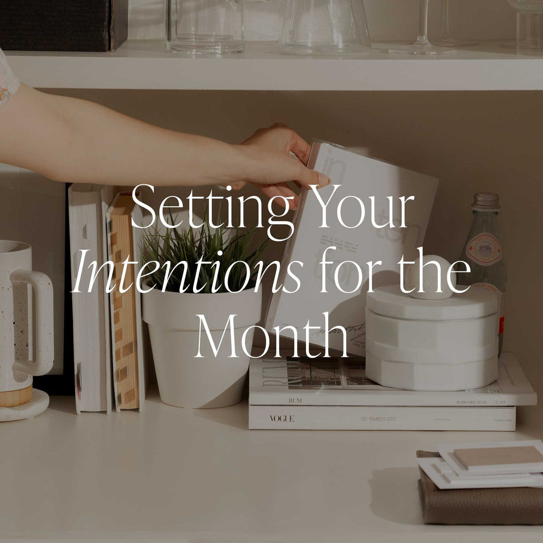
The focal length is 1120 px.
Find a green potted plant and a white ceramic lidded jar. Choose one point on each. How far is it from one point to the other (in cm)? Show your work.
Green potted plant: at (207, 299), depth ≈ 118.2 cm
White ceramic lidded jar: at (431, 340), depth ≈ 115.7 cm
Offset across the image ≈ 23.8 cm
Depth offset = 118.2 - 115.7 = 2.5 cm
Total distance = √(offset across the image² + depth offset²) = √(23.8² + 2.5²) = 23.9 cm
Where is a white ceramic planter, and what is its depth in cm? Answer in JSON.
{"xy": [186, 338], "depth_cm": 119.9}
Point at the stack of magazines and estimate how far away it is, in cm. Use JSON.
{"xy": [372, 401], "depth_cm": 116.8}
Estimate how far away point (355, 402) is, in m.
1.169
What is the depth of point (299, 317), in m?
1.234
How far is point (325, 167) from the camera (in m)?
1.210
